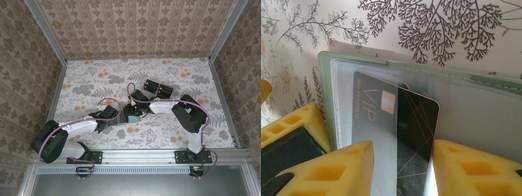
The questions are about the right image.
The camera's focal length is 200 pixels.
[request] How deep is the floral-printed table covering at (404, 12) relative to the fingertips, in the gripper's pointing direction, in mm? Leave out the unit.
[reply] 34
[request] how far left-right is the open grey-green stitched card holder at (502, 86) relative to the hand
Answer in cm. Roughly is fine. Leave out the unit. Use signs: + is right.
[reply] 4
